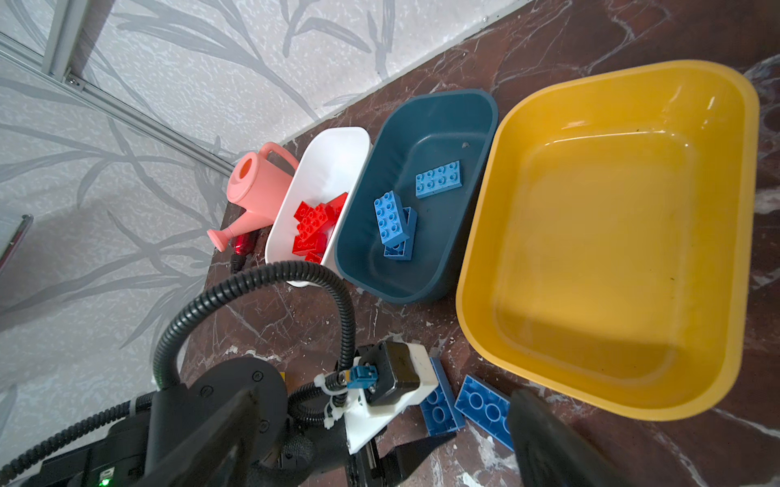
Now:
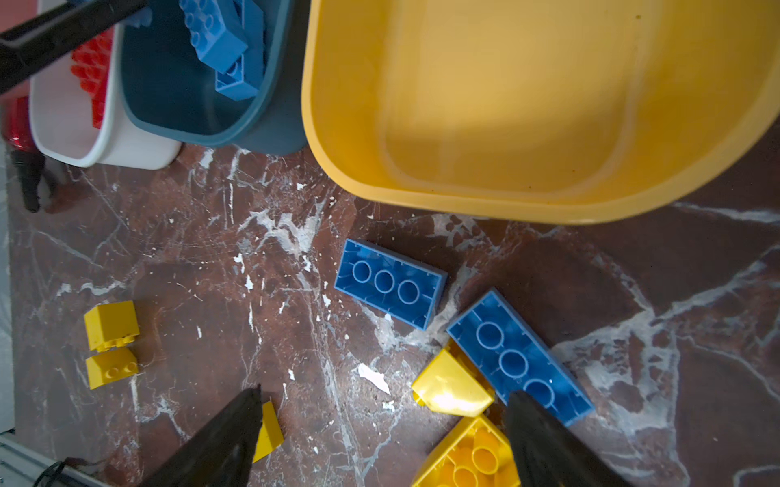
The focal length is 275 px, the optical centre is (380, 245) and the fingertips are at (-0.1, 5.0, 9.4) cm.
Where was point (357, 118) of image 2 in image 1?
[481, 300]
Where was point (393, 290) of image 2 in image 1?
[499, 420]
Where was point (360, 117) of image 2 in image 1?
[482, 299]
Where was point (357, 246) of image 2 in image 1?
[471, 380]
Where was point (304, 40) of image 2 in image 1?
[462, 257]
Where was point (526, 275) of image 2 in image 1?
[602, 434]
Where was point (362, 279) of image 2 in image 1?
[475, 406]
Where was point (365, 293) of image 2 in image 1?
[478, 417]
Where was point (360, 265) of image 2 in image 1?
[475, 395]
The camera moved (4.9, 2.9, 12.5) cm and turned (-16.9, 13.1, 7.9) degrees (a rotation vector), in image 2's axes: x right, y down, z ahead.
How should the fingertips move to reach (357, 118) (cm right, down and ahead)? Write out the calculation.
Same point in image 1: (481, 300)
Lens distortion: small, but non-square pixels can throw off triangulation
Depth by eye ≈ 16.2 cm
Right of the camera ≈ -1.3 cm
Down from the camera ≈ -7.0 cm
Offset = (right, down, depth) − fingertips = (-1.3, -7.0, 16.2) − (-0.1, 5.0, 9.4) = (-1.2, -12.0, 6.8) cm
Between the fingers? no
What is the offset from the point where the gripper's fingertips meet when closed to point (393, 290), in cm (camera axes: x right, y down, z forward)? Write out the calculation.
Same point in image 1: (499, 420)
Lens distortion: small
With the camera's turn undone = (499, 420) rotated by (16.9, -13.1, -7.9) degrees = (434, 304)
Shift in x = 434 − 393 = 41 px
Pixels from centre = 434 − 380 = 54 px
Depth = (focal length × move right − pixels from centre × move ahead) / shift = (275 × 4.9 − 54 × 12.5) / 41 = (1347.5 − 675) / 41 = 672.5 / 41 = 16.4 cm
Right of the camera ≈ 0.8 cm
Down from the camera ≈ 2.5 cm
Offset = (right, down, depth) − fingertips = (0.8, 2.5, 16.4) − (-0.1, 5.0, 9.4) = (0.9, -2.5, 7.0) cm
Between the fingers? no
